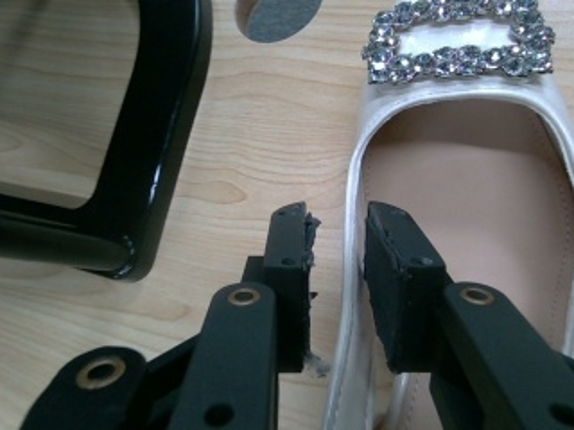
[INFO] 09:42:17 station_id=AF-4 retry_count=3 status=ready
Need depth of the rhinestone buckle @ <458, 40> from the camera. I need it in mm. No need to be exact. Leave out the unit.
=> 114
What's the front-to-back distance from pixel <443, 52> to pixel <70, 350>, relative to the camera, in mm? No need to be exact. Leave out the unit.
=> 90
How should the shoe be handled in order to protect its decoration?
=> Grip its side gently, avoiding the rhinestones.
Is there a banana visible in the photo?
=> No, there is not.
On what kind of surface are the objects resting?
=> A light wood-grain surface.
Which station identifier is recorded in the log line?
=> AF-4
